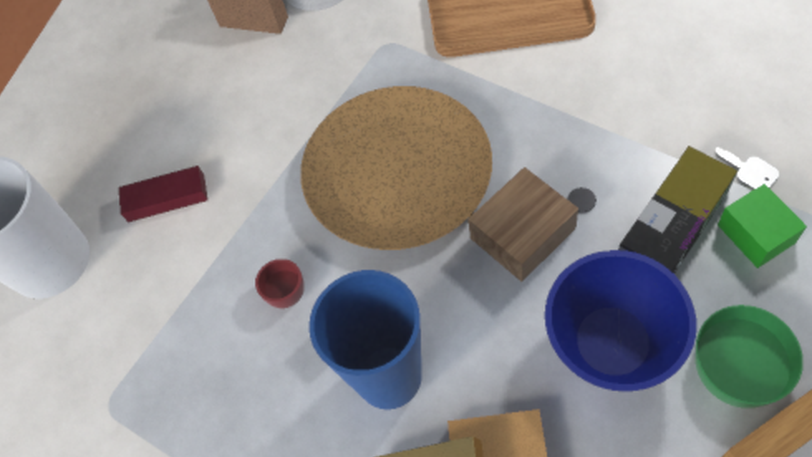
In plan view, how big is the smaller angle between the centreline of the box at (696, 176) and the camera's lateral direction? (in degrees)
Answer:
52°.
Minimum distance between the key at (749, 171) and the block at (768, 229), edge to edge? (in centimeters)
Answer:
0.8 cm.
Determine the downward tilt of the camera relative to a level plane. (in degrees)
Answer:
62°.
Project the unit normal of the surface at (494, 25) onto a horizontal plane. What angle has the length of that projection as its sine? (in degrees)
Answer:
0°.
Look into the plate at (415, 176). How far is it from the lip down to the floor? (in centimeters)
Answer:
1.2 cm.
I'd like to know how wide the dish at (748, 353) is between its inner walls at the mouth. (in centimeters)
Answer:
6.7 cm.
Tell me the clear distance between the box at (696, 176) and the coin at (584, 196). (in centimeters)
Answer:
3.7 cm.
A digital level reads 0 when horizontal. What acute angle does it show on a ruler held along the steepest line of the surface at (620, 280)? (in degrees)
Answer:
65°.
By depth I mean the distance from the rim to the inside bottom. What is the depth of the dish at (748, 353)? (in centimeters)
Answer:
1.7 cm.
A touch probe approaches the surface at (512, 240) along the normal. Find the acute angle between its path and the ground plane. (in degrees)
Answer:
89°.
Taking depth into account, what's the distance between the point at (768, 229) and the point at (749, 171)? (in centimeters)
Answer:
6.8 cm.
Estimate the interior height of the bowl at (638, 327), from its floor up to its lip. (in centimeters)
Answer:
4.5 cm.
